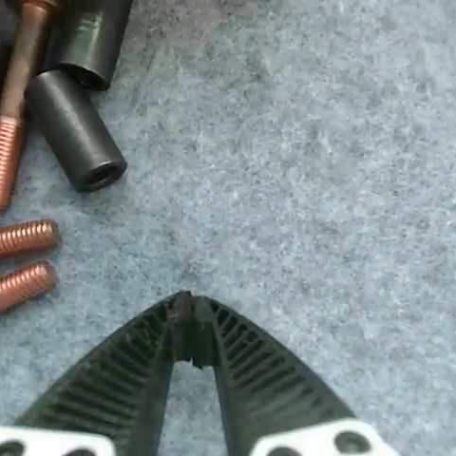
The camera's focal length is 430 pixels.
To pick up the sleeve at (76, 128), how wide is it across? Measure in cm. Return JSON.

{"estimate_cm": 1.7}

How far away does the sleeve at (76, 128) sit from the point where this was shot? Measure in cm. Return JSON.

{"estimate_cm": 13.3}

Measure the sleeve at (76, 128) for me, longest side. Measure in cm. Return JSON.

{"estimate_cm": 4.0}

